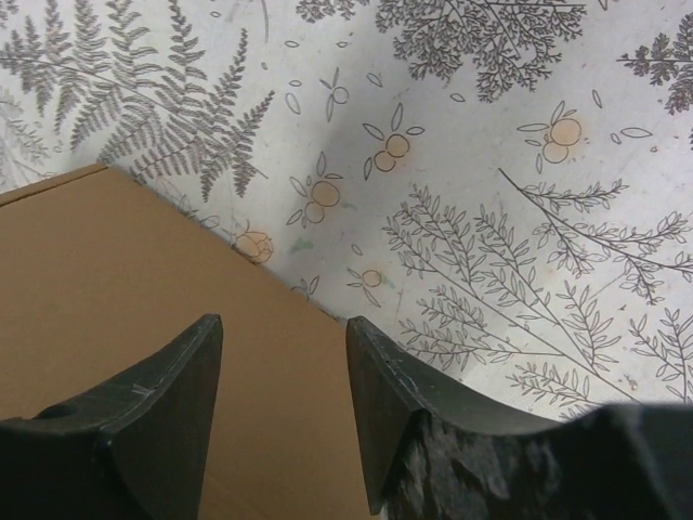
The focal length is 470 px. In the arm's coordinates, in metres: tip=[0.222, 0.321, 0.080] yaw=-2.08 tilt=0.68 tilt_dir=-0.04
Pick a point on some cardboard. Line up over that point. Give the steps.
Cardboard: at (5, 300)
Where the gripper would land: (340, 263)
Error right in the image ~ -0.088 m
Error up in the image ~ 0.006 m (measured in the arm's xy plane; from this camera angle, the point appears below the landing spot)
Image right, in the arm's axes = (cos(yaw), sin(yaw)) = (cos(-2.08), sin(-2.08)) = (-0.487, -0.873)
Image up, in the arm's axes = (-sin(yaw), cos(yaw)) = (0.873, -0.487)
Move = error right * image right + error up * image up = -0.088 * (-0.487, -0.873) + 0.006 * (0.873, -0.487) = (0.048, 0.074) m
Target = tip + move = (0.222, 0.321) + (0.048, 0.074) = (0.270, 0.395) m
Distance to move = sqrt(0.048**2 + 0.074**2) = 0.088 m
Lined up before the move (within 0.02 m)? 0.088 >= 0.02, so no
